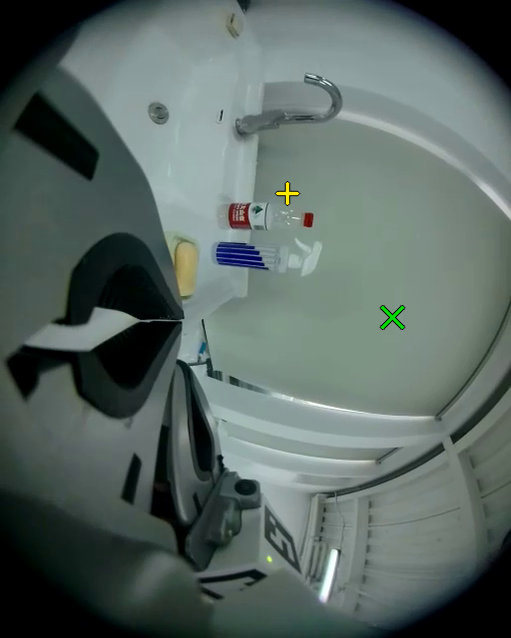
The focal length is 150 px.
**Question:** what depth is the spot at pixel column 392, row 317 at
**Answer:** 22.2 in

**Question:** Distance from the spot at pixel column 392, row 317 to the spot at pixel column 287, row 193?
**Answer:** 27.9 in

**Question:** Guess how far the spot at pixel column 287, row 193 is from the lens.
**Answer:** 18.8 in

